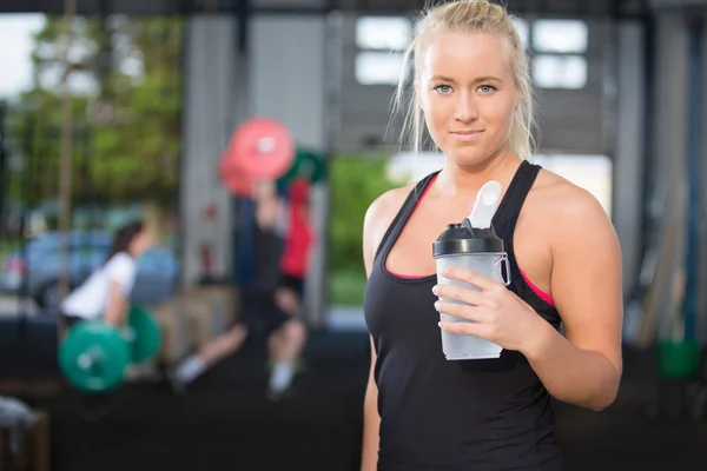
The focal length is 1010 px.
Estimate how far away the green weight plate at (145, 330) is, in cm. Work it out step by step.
Edges: (136, 305), (143, 361)
Physical size ≈ 30.9 cm
Apparent size = √((143 - 136)² + (361 - 305)²) = 56 px
Depth = focal length · physical size / apparent size = 1010 · 30.9 / 56 = 557.3 cm
